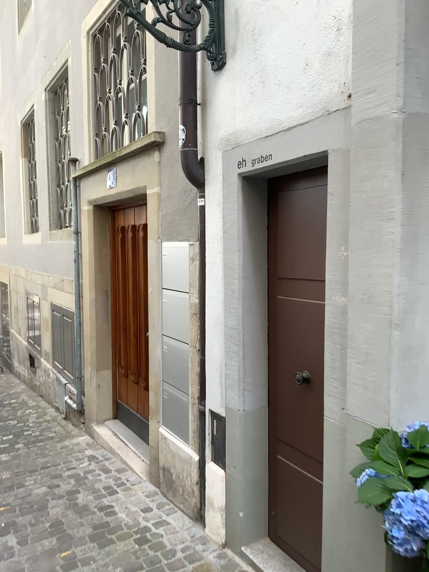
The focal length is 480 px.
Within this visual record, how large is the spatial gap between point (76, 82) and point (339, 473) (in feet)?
14.9

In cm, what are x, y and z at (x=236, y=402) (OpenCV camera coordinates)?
(11, 61, 246)

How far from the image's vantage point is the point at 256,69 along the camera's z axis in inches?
85.0

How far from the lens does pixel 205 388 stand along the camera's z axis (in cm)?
276

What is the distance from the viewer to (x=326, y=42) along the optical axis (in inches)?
70.2

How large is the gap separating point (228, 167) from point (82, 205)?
2.57m

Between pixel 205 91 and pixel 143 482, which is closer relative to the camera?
pixel 205 91

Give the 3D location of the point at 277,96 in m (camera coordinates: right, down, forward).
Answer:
(0.26, -0.81, 2.06)

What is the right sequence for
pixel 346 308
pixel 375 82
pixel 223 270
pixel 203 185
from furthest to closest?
pixel 203 185
pixel 223 270
pixel 346 308
pixel 375 82

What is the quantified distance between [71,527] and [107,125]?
10.3 ft

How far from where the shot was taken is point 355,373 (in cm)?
172

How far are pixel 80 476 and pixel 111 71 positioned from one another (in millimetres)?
3368

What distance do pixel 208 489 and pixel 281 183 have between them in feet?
5.75

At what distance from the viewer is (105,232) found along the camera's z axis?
451 cm

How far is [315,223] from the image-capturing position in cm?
213

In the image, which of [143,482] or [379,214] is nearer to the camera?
[379,214]

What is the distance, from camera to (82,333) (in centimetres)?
475

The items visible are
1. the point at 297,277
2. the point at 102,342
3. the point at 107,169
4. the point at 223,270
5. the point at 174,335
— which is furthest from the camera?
the point at 102,342

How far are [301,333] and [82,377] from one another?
10.5 feet

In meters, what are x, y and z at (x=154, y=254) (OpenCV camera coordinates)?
(-0.42, -0.20, 3.28)

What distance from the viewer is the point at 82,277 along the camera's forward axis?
4.70 metres

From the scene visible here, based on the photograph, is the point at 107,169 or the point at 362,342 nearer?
the point at 362,342

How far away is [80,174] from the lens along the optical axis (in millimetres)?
4711
